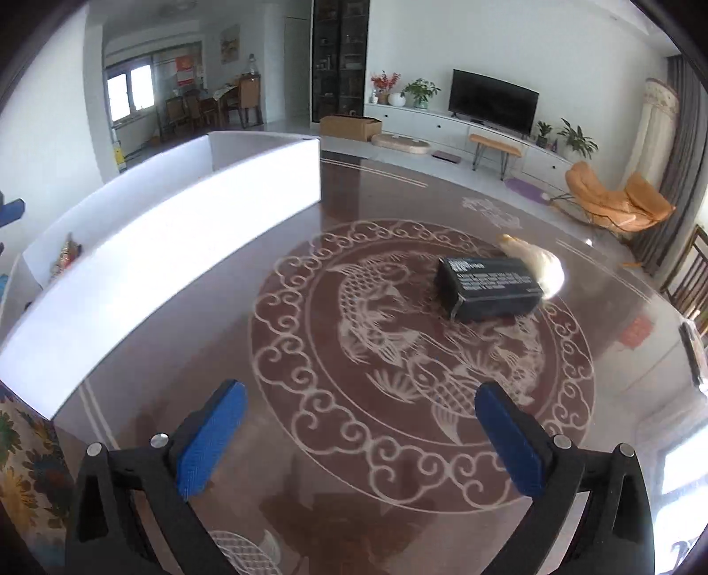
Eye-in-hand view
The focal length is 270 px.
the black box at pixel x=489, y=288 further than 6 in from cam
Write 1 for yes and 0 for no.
1
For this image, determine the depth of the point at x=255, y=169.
The distance between the lens and the point at x=255, y=169 is 9.9 in.
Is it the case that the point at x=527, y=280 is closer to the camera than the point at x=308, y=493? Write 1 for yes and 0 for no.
0
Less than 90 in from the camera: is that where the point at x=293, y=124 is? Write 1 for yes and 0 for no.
0
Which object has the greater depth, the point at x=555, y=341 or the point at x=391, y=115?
Given the point at x=555, y=341 and the point at x=391, y=115, the farther one from the lens is the point at x=391, y=115.
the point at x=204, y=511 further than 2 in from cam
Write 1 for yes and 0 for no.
1
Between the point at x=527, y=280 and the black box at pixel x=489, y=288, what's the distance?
The actual distance between the point at x=527, y=280 and the black box at pixel x=489, y=288 is close to 2.0 in.
